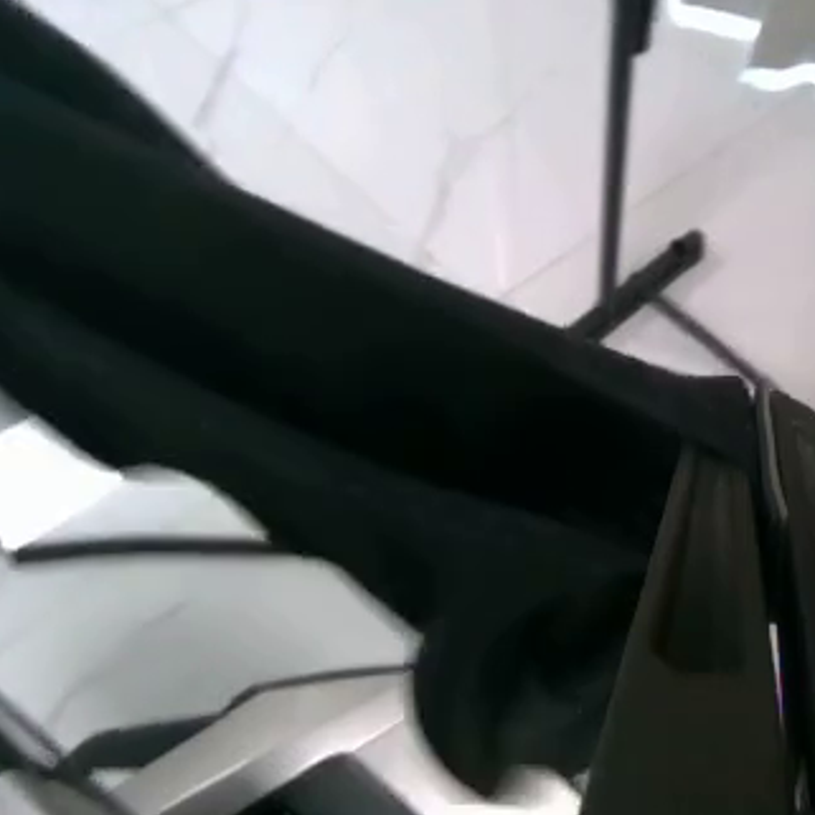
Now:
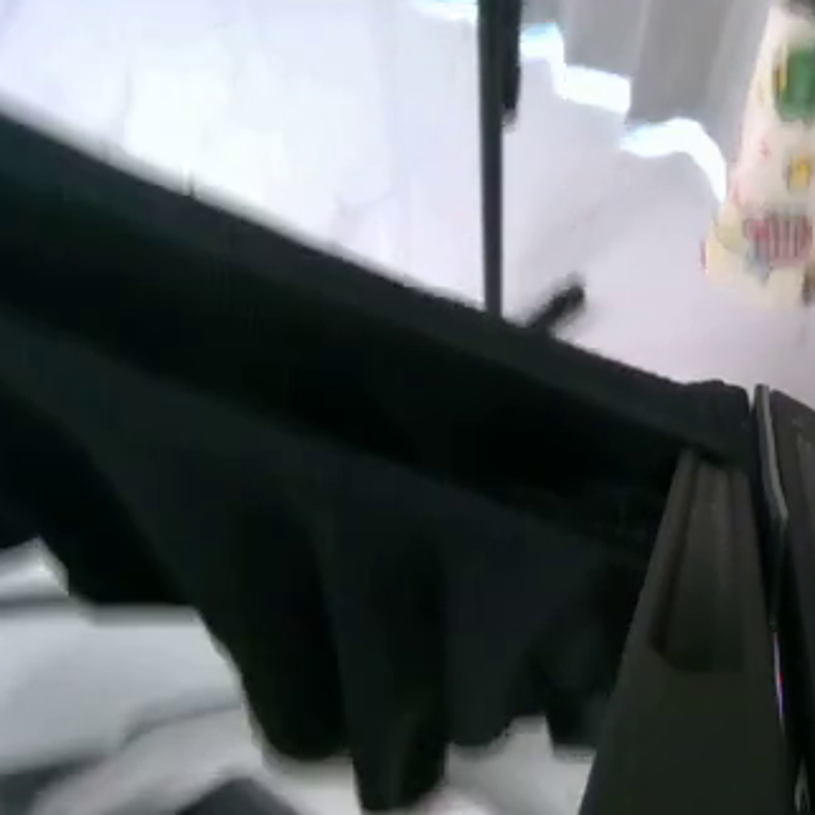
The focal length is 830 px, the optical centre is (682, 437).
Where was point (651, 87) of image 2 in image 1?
[780, 21]
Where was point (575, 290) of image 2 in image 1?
[694, 235]
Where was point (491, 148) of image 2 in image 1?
[618, 66]
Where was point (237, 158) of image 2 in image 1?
[349, 86]
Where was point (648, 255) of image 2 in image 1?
[774, 198]
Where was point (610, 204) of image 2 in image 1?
[735, 141]
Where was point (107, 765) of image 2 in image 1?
[213, 729]
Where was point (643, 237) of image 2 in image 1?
[770, 179]
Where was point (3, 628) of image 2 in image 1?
[118, 567]
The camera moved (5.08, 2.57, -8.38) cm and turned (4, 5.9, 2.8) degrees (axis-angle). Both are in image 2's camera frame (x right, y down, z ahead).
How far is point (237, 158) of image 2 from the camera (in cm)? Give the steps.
Same point in image 1: (349, 86)
Lens distortion: small
Corrected for the turn = (349, 86) rotated by (-4, -5.9, -2.8) degrees = (240, 156)
Shift in x = 240 - 237 = 3 px, too small to triangulate
Depth by eye: about 135.6 cm
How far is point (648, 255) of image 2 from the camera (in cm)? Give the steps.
Same point in image 1: (774, 198)
Lens distortion: small
Corrected for the turn = (774, 198) rotated by (-4, -5.9, -2.8) degrees = (677, 259)
Shift in x = 677 - 648 = 29 px
Pixels from centre = 677 - 682 = -5 px
Depth = (focal length * move right - pixels from centre * move ahead) / shift = (830 * 5.08 - (-5) * (-8.38)) / 29 = (4216.4 - 41.9) / 29 = 4174.5 / 29 = 143.9 cm
